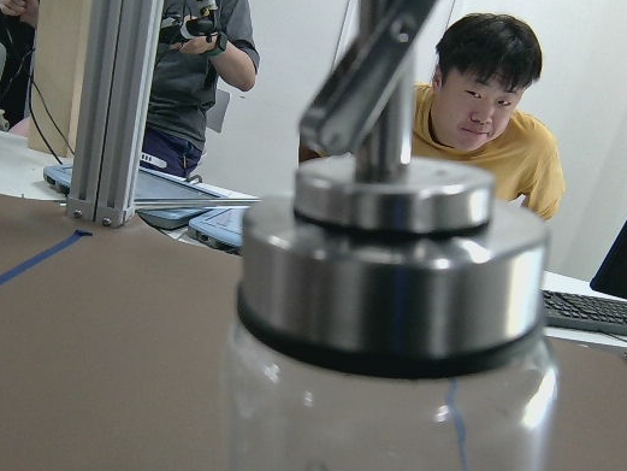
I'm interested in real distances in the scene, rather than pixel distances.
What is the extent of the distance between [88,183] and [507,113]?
2.729 feet

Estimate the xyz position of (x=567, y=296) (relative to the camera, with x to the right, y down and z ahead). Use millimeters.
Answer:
(496, 120, 1085)

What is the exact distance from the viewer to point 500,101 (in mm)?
1089

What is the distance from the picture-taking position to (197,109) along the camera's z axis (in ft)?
5.481

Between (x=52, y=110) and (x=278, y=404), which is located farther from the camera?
(x=52, y=110)

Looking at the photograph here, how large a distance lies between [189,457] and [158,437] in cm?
2.4

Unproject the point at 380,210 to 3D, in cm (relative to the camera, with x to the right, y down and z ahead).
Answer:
(2.8, -1.1, 23.4)

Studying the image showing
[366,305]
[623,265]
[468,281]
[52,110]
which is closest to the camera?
[366,305]

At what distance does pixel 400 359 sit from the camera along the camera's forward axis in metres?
0.227

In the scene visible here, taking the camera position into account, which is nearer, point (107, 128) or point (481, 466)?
point (481, 466)

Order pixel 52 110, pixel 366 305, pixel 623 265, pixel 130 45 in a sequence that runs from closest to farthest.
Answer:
pixel 366 305, pixel 130 45, pixel 623 265, pixel 52 110

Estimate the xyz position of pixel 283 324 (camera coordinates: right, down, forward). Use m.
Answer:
(-0.013, 0.038, 0.237)

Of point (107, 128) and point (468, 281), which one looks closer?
point (468, 281)

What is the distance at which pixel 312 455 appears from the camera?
22.2 cm

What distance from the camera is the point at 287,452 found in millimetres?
227

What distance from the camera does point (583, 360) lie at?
592 millimetres

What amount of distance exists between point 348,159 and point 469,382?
0.403 feet

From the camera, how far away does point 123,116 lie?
57.4 centimetres

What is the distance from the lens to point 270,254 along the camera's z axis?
0.801ft

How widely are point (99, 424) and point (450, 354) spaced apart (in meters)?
0.213

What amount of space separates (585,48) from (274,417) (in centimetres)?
252.6

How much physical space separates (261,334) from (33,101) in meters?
1.179

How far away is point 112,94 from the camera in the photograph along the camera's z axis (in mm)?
568
